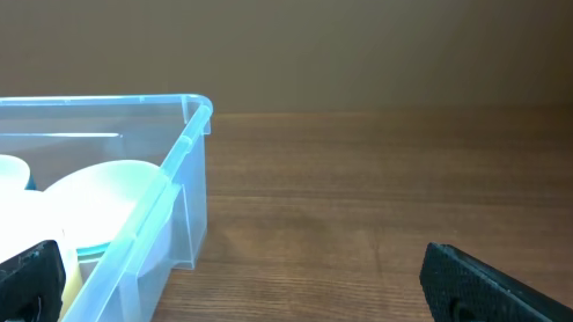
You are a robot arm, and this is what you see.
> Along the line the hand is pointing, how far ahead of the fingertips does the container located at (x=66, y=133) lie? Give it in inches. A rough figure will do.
11 inches
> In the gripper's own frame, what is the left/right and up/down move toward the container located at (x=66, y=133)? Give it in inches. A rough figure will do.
Left 8 inches / down 4 inches
